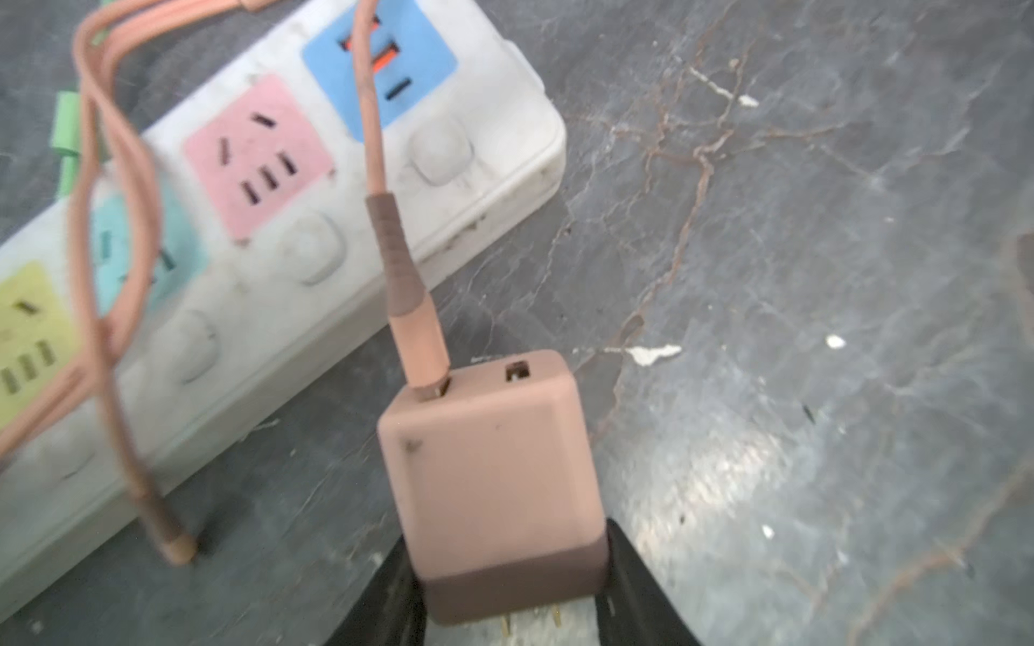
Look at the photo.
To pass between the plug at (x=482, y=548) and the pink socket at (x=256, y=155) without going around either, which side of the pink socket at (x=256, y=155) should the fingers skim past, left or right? Right.
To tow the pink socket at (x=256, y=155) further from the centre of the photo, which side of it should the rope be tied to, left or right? Left.
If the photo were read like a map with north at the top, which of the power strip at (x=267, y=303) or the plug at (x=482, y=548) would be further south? The plug.
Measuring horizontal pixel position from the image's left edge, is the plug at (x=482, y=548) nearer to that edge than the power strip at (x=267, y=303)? No.
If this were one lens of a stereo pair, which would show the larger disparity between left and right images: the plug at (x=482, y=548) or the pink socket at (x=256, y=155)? The plug.
